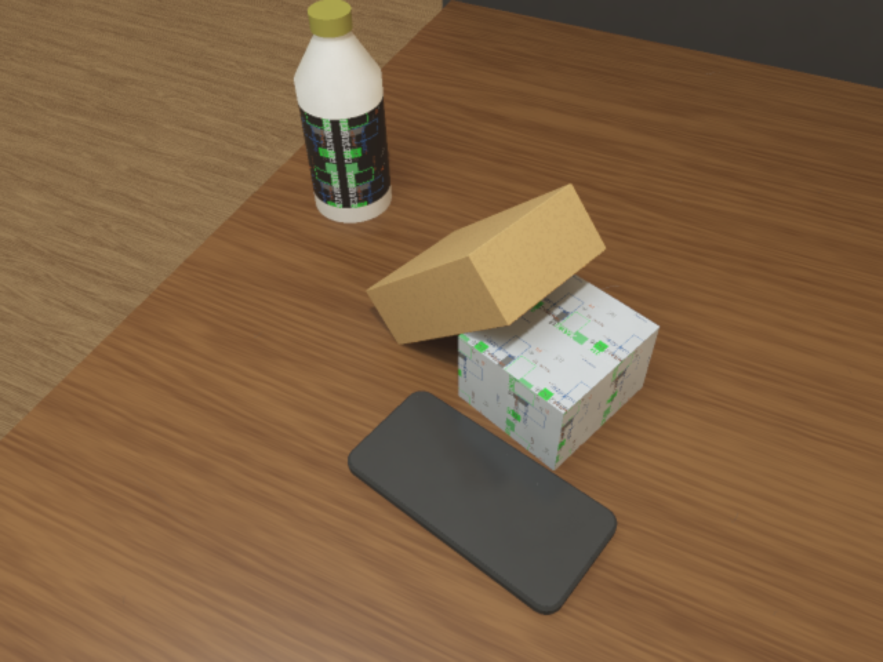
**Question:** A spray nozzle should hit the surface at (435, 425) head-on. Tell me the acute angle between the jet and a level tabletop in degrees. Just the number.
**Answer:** 90

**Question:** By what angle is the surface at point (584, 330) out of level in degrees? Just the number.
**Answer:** 0

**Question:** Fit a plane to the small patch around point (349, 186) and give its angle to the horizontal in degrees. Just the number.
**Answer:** 90

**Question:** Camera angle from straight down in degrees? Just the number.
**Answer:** 42

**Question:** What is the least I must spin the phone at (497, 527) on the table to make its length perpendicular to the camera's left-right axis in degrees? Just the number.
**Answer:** 49

